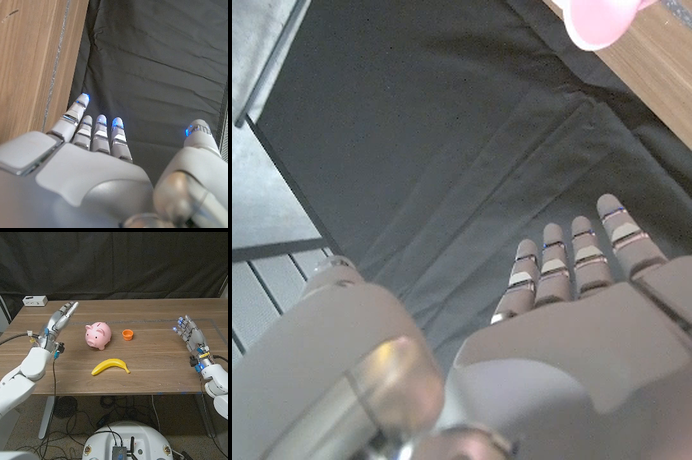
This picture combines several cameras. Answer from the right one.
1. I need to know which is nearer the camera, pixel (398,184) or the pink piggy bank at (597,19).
The pink piggy bank at (597,19)
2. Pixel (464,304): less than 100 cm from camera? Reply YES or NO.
YES
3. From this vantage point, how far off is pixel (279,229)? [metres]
About 1.591 m
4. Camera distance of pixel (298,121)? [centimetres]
About 95.8 cm
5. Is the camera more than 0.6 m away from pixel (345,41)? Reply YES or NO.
YES
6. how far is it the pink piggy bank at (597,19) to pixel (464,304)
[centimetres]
About 64.3 cm
